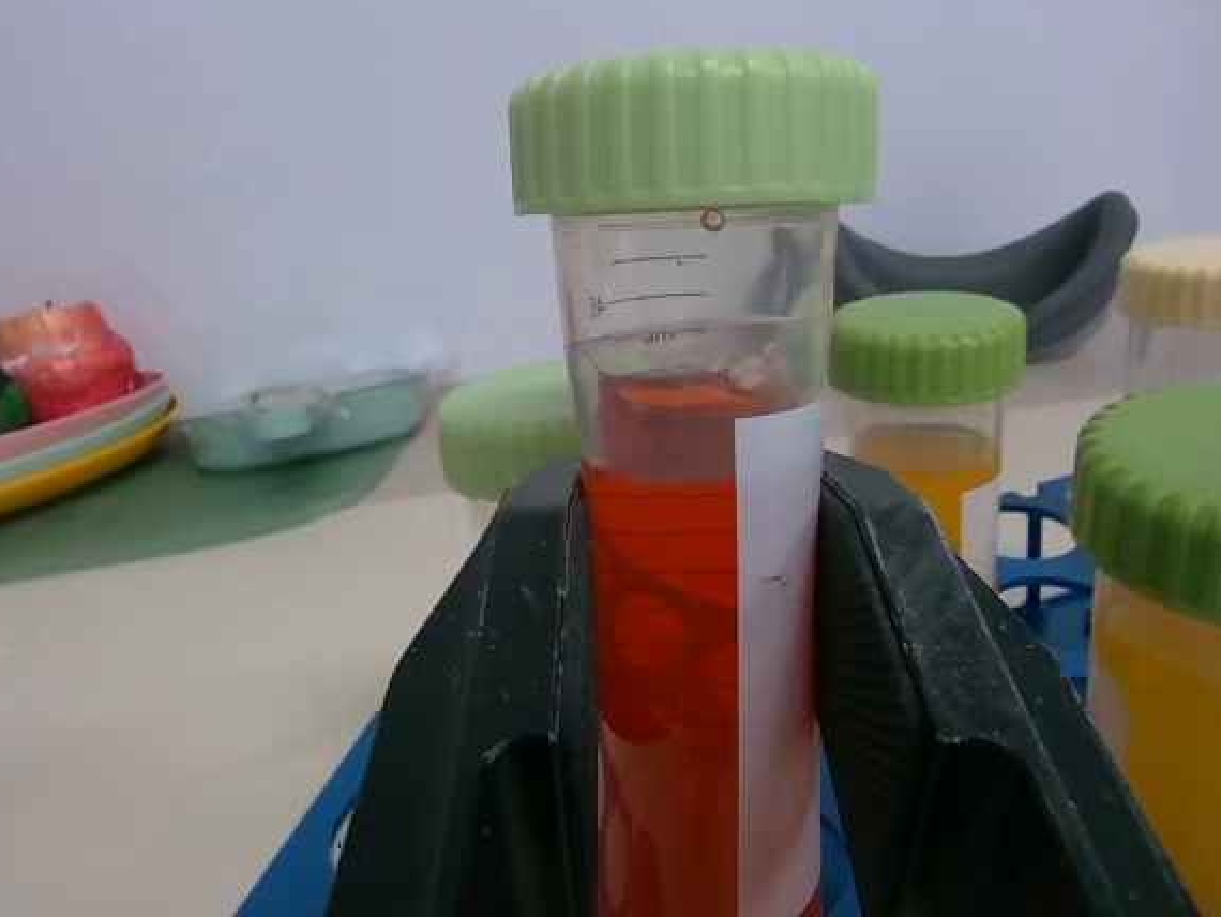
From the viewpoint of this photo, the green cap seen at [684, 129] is 6.8 centimetres away.
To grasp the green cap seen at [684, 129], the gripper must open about 1.2 centimetres.
